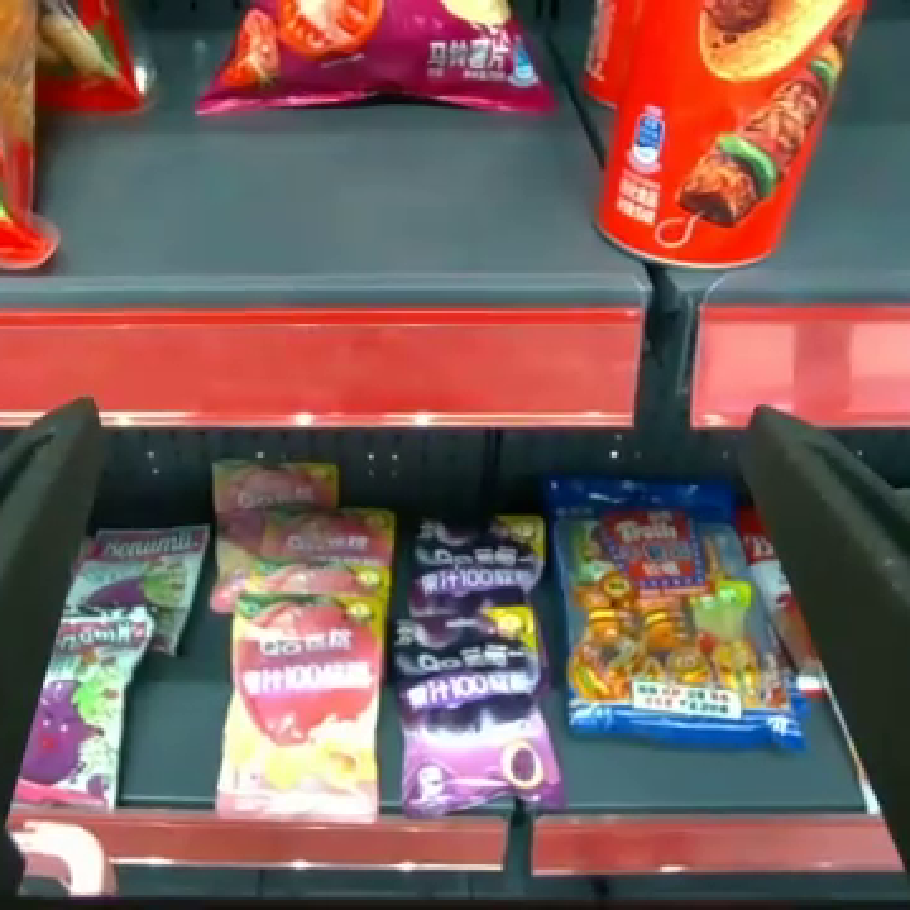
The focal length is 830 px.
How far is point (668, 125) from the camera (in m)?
0.260
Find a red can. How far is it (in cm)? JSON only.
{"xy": [734, 84], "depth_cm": 24.3}
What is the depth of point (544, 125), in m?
0.368
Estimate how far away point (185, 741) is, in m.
0.604
